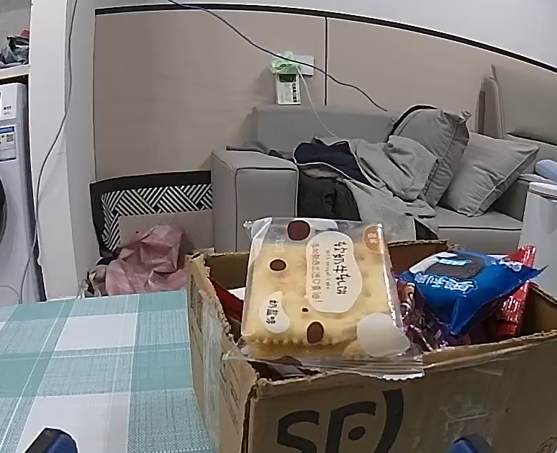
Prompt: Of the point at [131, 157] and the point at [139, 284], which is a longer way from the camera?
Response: The point at [131, 157].

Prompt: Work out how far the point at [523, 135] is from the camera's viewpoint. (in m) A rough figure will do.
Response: ~2.6 m.

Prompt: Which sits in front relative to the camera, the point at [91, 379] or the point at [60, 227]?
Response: The point at [91, 379].

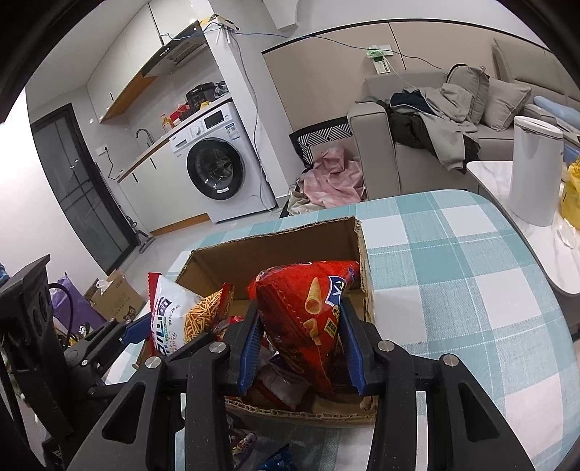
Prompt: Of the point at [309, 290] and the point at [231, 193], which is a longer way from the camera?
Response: The point at [231, 193].

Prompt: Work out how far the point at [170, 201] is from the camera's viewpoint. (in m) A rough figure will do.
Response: ~1.9 m.

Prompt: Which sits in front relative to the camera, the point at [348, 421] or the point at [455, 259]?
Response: The point at [348, 421].

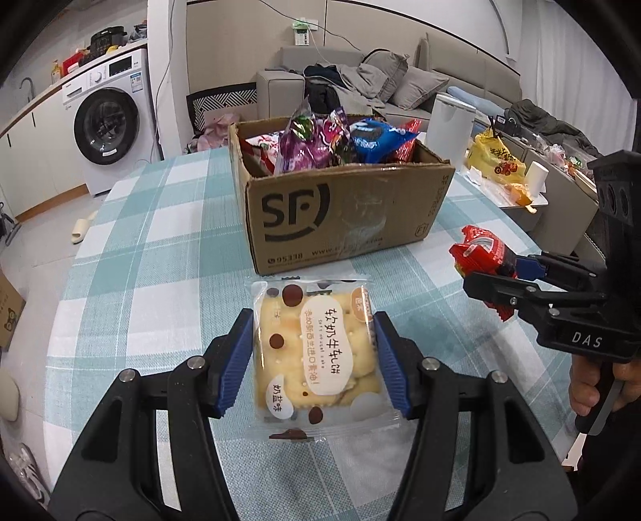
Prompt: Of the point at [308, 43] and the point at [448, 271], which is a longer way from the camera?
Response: The point at [308, 43].

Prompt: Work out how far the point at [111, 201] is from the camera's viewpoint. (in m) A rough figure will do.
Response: ~0.4 m.

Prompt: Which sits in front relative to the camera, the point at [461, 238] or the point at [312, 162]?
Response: The point at [312, 162].

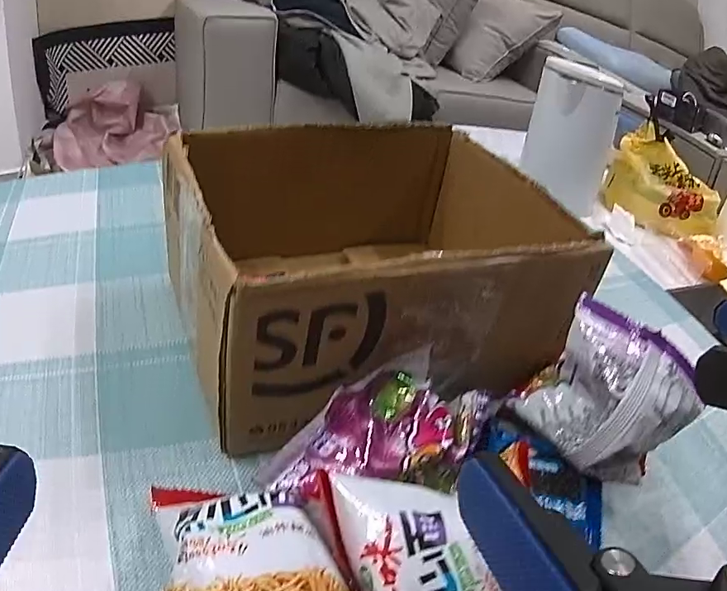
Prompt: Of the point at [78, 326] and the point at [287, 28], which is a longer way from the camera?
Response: The point at [287, 28].

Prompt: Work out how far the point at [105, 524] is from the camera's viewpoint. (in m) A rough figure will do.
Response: ~0.2 m.

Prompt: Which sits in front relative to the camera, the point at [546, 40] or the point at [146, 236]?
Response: The point at [146, 236].

